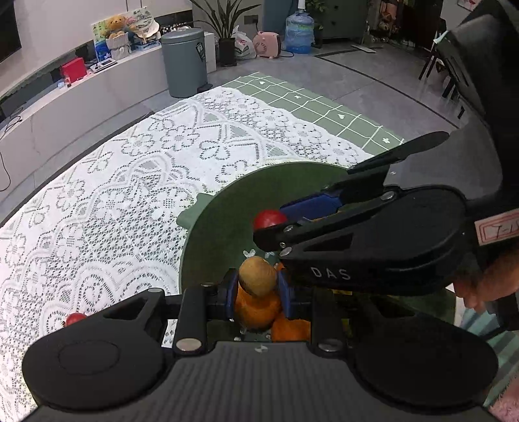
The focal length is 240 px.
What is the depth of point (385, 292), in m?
0.076
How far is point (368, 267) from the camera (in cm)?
7.6
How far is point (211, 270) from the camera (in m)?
0.183
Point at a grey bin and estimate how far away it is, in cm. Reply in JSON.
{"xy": [182, 47], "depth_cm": 101.1}
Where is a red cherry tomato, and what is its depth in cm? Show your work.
Location: (269, 217)
Edge pixels: (253, 222), (283, 213)
Size in pixels = sqrt((283 - 253)^2 + (222 - 213)^2) = 31 px
Physical size ≈ 2.5 cm
Depth = focal length * physical size / size in pixels = 240 * 2.5 / 31 = 19.4 cm
